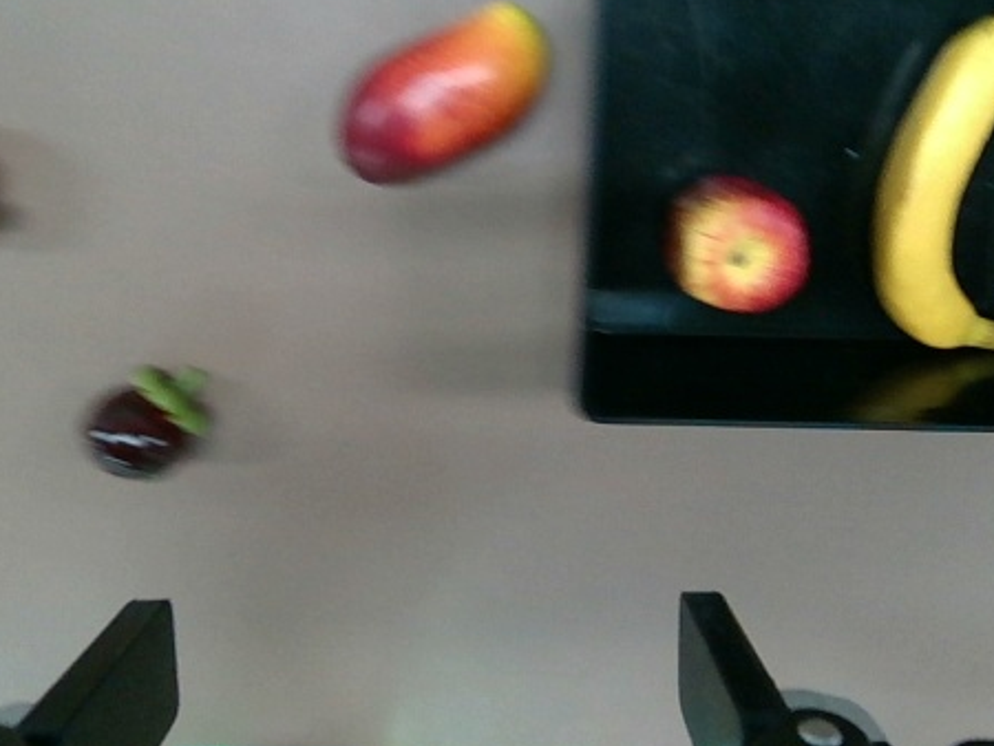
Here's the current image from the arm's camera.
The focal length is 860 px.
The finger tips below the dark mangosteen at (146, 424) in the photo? yes
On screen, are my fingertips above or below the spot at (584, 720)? above
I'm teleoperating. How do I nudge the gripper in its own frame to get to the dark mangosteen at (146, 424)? left by 18.9 centimeters / down by 4.5 centimeters / forward by 33.2 centimeters
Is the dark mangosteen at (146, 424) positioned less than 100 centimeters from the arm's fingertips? yes
